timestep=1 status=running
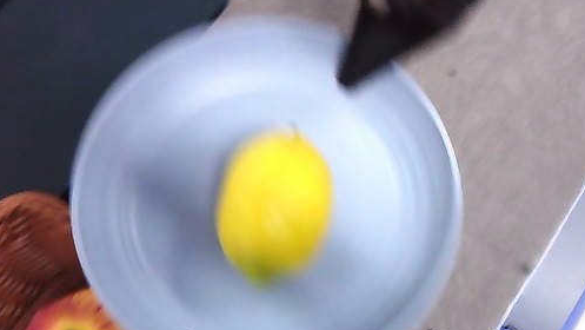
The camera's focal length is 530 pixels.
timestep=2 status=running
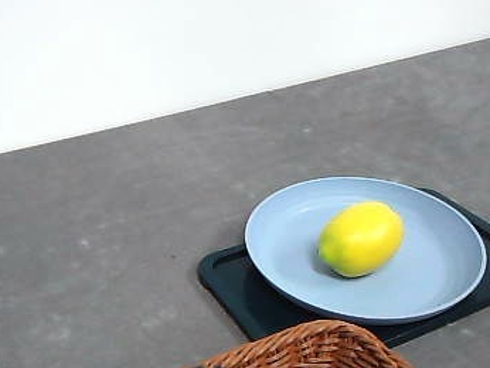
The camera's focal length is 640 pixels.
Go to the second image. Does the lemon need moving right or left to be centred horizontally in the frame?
left

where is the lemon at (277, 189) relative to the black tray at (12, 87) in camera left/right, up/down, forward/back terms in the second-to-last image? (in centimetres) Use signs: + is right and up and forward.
21.7, -9.7, -17.7

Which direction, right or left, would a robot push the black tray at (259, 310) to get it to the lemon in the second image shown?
right

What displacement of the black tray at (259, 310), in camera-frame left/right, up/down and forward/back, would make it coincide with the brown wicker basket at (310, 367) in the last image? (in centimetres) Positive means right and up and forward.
2.5, -2.9, -10.2

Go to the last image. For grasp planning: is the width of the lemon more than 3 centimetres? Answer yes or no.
yes

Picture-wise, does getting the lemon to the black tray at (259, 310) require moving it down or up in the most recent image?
down

